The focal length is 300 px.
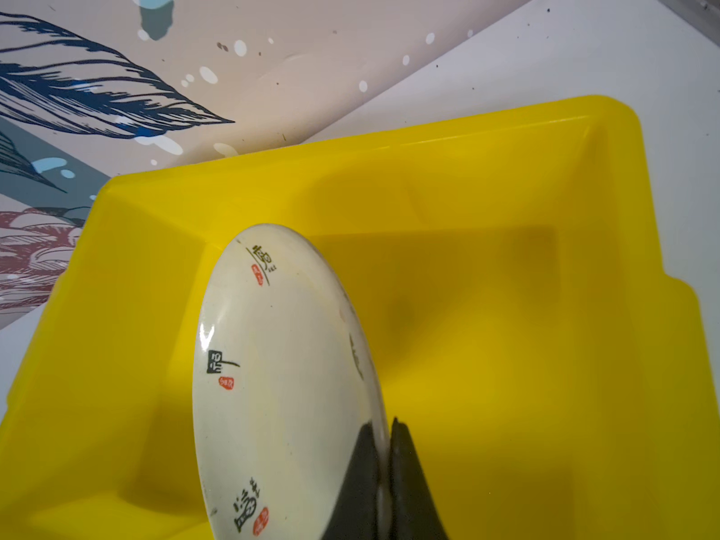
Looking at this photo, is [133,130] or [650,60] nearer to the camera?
[650,60]

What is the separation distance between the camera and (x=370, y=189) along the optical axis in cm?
20.4

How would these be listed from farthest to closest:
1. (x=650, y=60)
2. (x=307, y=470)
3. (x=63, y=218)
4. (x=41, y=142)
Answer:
(x=63, y=218)
(x=41, y=142)
(x=650, y=60)
(x=307, y=470)

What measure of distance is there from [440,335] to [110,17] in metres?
0.33

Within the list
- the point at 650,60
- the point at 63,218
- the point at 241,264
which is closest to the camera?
the point at 241,264

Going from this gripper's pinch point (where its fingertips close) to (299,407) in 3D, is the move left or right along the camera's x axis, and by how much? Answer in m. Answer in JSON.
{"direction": "left", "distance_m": 0.035}

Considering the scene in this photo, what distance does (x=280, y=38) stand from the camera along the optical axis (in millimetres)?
273

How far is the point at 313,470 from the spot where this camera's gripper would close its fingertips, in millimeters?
59

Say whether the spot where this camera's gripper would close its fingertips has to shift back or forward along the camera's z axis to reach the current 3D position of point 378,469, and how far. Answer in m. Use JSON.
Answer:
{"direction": "back", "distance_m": 0.018}

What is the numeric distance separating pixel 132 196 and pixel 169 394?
169 millimetres

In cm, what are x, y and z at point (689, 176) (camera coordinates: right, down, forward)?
(21.5, -5.7, 17.8)

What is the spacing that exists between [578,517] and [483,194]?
0.580ft

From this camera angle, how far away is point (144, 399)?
28.8 centimetres

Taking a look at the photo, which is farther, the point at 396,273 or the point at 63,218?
the point at 63,218

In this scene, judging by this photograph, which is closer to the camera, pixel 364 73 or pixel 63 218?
pixel 364 73

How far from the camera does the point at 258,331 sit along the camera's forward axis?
0.17 metres

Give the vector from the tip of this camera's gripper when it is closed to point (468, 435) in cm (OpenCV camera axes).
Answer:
(6.2, 4.8, 9.2)

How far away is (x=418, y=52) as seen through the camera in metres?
0.31

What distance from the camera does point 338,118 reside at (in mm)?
346

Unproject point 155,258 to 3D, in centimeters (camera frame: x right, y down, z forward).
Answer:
(-18.6, -1.0, 29.6)

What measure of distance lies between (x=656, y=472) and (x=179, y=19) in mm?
372

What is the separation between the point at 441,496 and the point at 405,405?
52mm

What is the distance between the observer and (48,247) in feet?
1.31

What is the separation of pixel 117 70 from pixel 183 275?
0.17 metres

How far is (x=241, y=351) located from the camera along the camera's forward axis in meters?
0.18

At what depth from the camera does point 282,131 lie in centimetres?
34.6

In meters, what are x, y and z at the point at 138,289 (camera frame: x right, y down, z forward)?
(-0.193, 0.016, 0.285)
